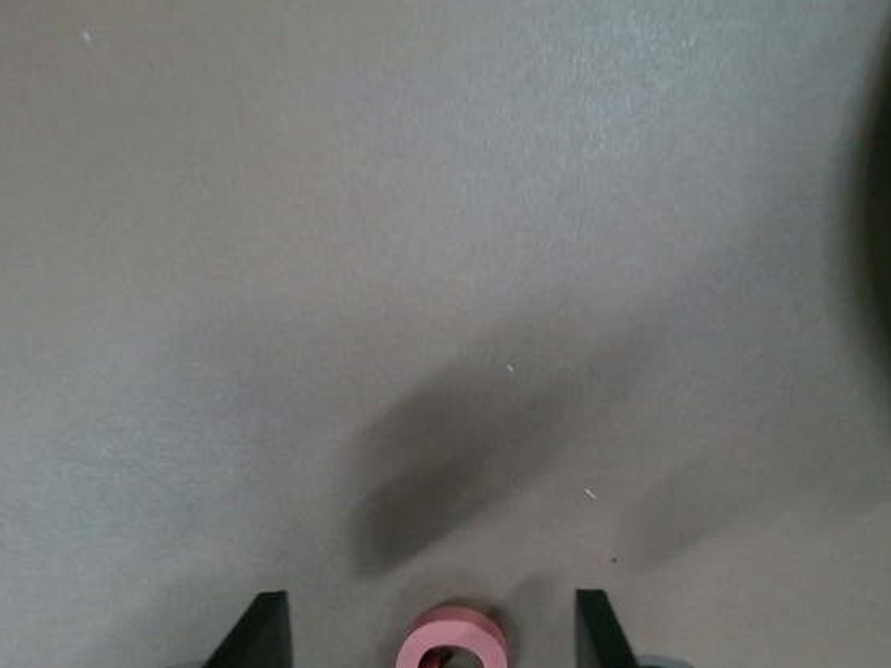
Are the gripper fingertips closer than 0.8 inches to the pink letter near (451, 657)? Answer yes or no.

No

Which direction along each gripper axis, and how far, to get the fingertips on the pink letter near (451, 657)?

Right: 0.2 inches, down: 0.9 inches, forward: 0.7 inches

